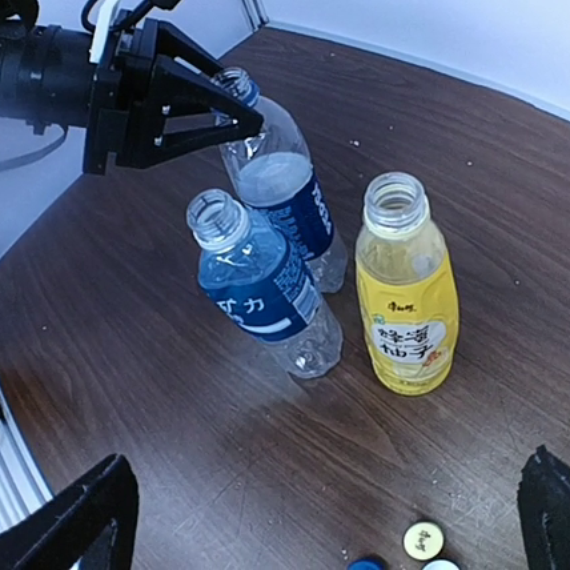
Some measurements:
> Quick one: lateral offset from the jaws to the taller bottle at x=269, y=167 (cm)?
left by 3.6
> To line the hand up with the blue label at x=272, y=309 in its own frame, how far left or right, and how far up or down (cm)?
left by 3.2, down by 5.5
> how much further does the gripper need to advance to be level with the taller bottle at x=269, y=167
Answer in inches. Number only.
8.7
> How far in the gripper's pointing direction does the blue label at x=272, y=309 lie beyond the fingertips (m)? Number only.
0.170
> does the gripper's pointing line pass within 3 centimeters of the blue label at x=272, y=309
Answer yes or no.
No
